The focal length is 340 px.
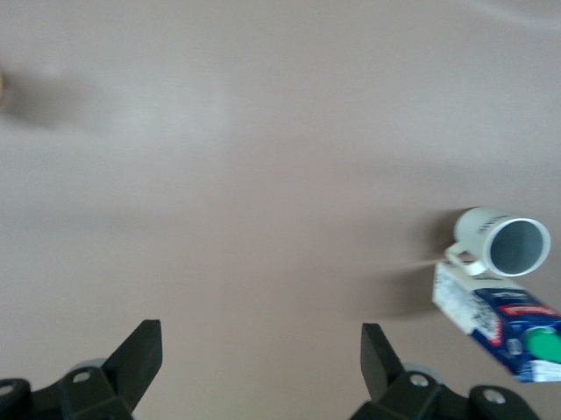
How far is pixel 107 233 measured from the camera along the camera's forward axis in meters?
0.565

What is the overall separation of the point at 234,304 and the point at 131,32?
0.458m

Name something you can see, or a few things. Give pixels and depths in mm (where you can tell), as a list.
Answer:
- cup (500, 241)
- milk (504, 319): 399 mm

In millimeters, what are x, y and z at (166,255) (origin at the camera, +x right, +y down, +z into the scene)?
(-197, 71, 570)

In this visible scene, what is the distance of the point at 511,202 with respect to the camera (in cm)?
54.0

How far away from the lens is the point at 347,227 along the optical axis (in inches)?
21.78

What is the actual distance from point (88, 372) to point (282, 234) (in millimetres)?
456

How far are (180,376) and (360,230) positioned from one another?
1.382ft

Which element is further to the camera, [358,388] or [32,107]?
[358,388]

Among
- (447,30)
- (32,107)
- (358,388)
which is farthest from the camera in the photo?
(358,388)

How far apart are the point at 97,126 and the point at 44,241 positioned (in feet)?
0.721

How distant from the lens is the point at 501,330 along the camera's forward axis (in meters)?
0.404

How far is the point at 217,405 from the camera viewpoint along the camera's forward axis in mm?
630

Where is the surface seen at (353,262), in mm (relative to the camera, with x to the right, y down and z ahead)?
(117, 82, 566)

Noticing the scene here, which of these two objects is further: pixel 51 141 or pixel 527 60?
pixel 51 141

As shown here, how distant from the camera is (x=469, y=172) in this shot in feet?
1.743

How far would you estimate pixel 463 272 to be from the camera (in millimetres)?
513

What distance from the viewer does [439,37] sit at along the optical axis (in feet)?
1.614
